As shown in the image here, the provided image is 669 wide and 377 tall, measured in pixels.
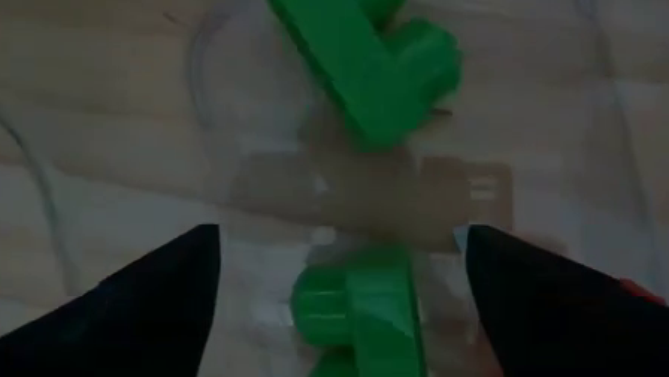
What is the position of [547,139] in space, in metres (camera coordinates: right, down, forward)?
(0.076, -0.018, 0.180)

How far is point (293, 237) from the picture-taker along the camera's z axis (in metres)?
0.188

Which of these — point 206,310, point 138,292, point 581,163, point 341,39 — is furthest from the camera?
point 581,163

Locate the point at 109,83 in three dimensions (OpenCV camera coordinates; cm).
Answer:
(-8.9, -4.2, 18.5)

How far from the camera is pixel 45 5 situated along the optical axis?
0.598 feet

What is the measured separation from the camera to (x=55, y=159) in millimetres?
189

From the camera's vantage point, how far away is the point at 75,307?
6.6cm

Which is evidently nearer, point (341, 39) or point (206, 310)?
point (206, 310)

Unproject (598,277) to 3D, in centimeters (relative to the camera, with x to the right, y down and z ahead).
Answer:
(4.3, 1.4, 8.2)

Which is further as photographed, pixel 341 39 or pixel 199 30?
pixel 199 30

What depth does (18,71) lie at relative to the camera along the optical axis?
18.6cm

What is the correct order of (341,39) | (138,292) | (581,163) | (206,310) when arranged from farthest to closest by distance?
(581,163) > (341,39) > (206,310) > (138,292)

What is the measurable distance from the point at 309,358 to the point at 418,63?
119mm

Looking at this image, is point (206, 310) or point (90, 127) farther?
point (90, 127)

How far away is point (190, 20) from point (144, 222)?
8.1cm

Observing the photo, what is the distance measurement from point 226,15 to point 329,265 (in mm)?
101

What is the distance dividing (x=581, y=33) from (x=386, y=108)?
0.083m

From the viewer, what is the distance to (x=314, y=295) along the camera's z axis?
0.161 meters

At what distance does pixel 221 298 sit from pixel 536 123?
0.136 metres

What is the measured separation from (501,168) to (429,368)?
8.0cm

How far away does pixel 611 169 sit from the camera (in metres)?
0.180

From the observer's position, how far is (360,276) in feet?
0.507

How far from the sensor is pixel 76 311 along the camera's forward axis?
0.212ft
